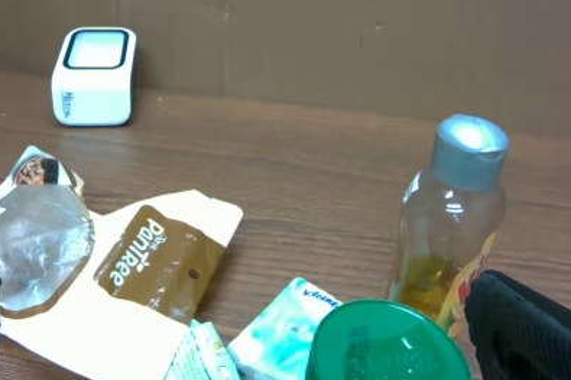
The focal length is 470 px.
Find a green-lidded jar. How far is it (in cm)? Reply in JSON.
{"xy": [382, 344], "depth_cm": 20.2}
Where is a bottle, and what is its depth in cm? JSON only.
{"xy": [453, 214], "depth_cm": 22.1}
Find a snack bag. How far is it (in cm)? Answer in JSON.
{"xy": [106, 275], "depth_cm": 27.9}
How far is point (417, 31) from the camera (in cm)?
56.6
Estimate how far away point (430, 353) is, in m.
0.199
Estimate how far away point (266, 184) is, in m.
0.460
